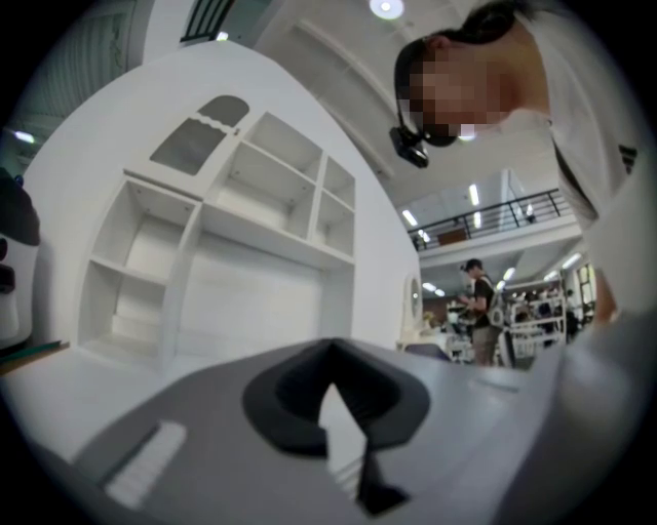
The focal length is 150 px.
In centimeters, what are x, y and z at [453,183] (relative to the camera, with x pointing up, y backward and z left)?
(273.9, -411.2, -425.0)

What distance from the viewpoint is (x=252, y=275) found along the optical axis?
2.152 feet

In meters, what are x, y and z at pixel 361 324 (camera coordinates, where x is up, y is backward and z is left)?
(-0.446, -1.051, -0.233)

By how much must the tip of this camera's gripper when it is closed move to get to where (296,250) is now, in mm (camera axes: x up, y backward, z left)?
(106, -564, 155)

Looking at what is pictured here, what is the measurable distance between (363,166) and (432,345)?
1913 mm

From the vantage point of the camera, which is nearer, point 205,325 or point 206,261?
point 205,325

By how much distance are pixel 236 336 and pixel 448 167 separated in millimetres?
6760

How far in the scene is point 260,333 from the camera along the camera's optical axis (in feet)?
2.050

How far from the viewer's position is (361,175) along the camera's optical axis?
1.534m

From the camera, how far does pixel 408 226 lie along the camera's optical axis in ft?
20.558

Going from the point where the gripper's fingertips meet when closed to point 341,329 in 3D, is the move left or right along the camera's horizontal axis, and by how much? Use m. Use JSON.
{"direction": "right", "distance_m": 0.050}

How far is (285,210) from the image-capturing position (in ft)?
2.700

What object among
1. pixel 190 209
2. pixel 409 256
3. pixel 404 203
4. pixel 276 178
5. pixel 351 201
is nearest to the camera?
pixel 190 209

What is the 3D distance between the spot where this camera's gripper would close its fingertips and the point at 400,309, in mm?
1733

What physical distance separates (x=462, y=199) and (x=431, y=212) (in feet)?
4.289

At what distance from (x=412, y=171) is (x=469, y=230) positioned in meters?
3.163

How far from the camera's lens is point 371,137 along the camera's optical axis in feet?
13.548

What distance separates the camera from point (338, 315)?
2.476ft

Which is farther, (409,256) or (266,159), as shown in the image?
(409,256)

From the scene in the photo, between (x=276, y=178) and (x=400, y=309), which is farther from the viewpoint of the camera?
(x=400, y=309)

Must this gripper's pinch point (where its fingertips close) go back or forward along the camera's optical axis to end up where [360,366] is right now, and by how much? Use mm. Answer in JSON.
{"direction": "back", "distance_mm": 26}

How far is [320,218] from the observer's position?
0.944 metres

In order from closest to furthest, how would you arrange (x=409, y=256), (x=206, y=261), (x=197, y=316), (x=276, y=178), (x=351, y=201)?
1. (x=197, y=316)
2. (x=206, y=261)
3. (x=276, y=178)
4. (x=351, y=201)
5. (x=409, y=256)

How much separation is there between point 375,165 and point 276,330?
19.940 feet

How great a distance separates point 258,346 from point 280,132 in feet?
3.568

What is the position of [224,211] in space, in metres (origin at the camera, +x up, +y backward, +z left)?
(0.158, -0.413, 0.325)

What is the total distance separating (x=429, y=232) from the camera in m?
4.945
